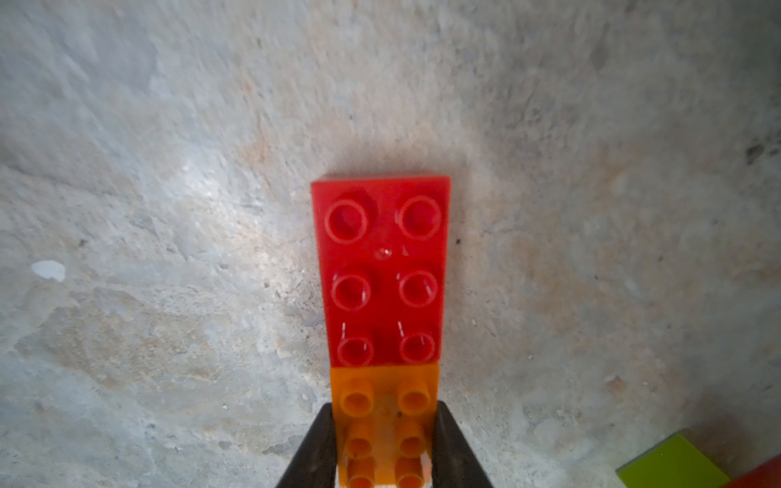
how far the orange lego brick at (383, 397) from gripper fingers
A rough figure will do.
About 2 centimeters.
